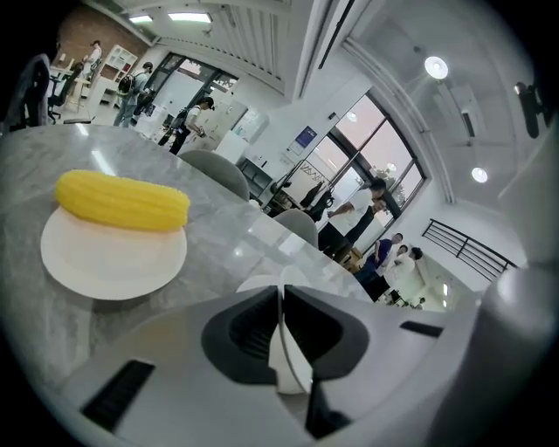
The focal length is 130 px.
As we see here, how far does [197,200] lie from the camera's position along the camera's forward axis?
23.5cm

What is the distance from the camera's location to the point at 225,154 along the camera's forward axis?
2.222 meters

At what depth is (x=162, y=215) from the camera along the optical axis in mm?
113

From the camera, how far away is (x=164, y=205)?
11.2 cm

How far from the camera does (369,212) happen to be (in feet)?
6.665

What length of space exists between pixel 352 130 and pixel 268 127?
217.9 cm

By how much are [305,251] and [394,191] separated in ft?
15.611

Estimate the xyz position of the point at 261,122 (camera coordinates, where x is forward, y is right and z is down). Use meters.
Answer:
(2.203, -0.361, -1.943)

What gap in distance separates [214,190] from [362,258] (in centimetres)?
419.5

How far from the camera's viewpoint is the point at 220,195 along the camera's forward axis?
32.3 centimetres

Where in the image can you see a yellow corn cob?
(121, 202)

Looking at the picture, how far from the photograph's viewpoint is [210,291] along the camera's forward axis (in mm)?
123

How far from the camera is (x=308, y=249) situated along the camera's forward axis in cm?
47.8

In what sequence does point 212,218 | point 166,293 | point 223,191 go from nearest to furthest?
1. point 166,293
2. point 212,218
3. point 223,191

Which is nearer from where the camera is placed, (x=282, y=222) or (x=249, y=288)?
(x=249, y=288)

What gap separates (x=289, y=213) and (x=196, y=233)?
26.07 inches

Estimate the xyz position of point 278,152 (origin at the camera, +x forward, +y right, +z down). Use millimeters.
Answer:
(2677, -42, -1521)

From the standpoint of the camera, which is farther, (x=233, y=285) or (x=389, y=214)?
(x=389, y=214)
